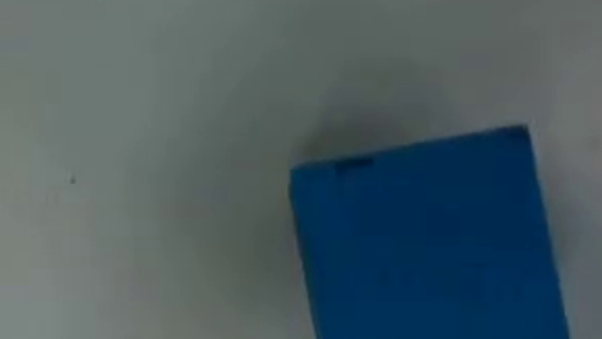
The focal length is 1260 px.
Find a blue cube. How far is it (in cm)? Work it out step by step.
Pixel: (427, 251)
Edges: (308, 284), (548, 241)
Size in the image = sqrt((548 - 308)^2 + (284 - 241)^2) = 244 px
Real size: about 4.9 cm
Depth = focal length * real size / size in the image = 1260 * 4.9 / 244 = 25.3 cm
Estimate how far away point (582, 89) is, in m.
0.308
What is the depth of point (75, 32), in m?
0.316
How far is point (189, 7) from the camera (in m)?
0.315
